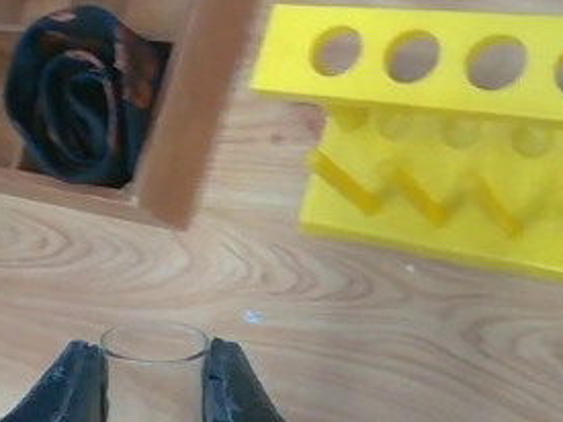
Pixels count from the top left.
> Tell me the distance from the viewpoint to the spot at (193, 308). Round it.
45 cm
> How far off is the spot at (387, 31) from whoever took this picture? Round it.
35 cm
> Need depth of the spot at (146, 207) from the camera. Round it.
44 cm
> depth of the spot at (127, 74)
Round it.
42 cm
